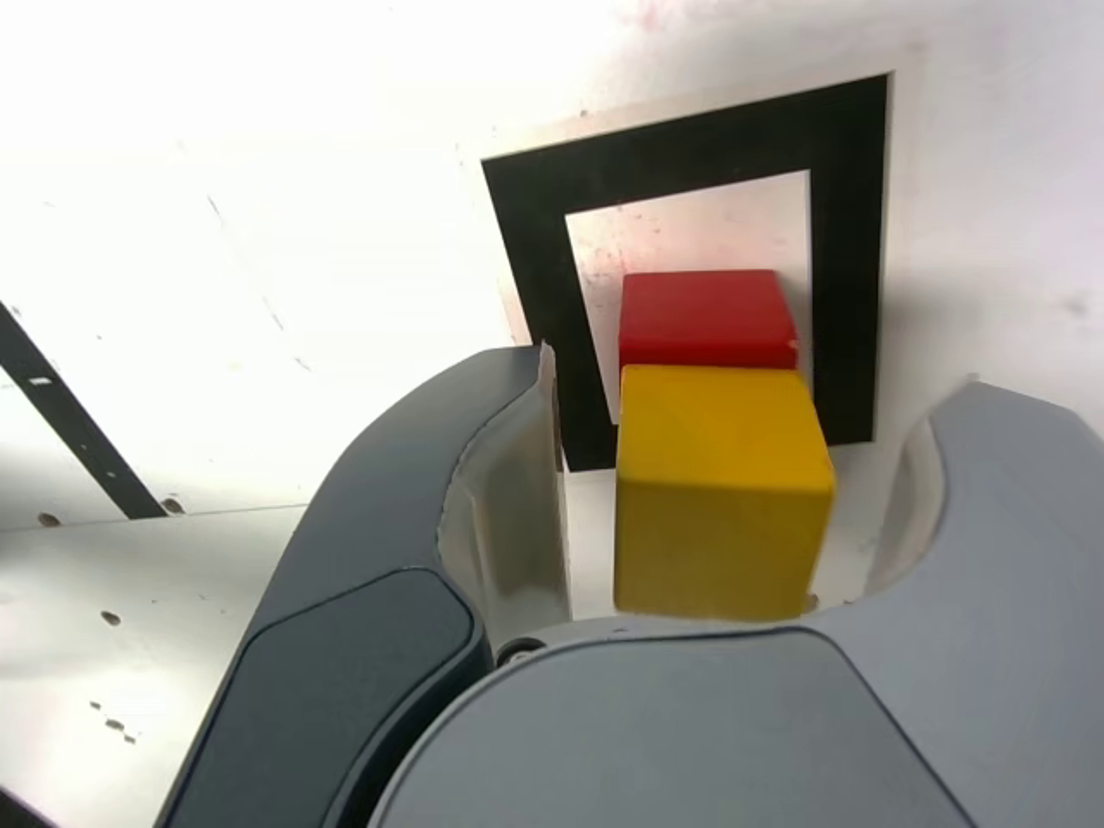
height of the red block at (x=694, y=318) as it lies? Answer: 4.1 cm.
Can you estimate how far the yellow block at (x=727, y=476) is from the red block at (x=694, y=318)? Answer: 5.2 cm.
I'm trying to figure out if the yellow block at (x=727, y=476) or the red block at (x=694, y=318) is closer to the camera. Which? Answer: The yellow block.
